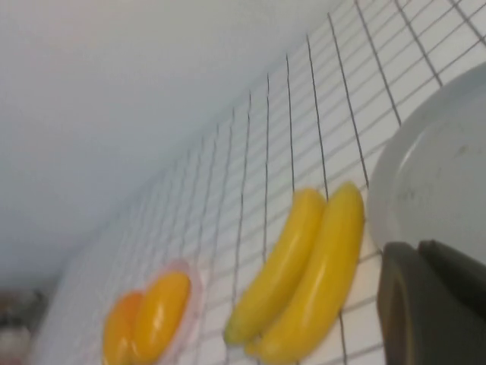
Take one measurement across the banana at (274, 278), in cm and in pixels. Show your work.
Actual span: about 16.1 cm
Edge pixels: (241, 343), (319, 193)
Span in pixels = sqrt((319 - 241)^2 + (343 - 193)^2) = 169 px
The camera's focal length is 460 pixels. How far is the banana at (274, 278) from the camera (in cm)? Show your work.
Distance = focal length * actual span / span in pixels = 460 * 16.1 / 169 = 43.8 cm
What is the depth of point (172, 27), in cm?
76.0
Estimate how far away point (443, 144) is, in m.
0.39
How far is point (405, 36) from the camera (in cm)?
53.7
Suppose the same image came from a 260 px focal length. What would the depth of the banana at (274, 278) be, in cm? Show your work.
Distance = focal length * actual span / span in pixels = 260 * 16.1 / 169 = 24.8 cm
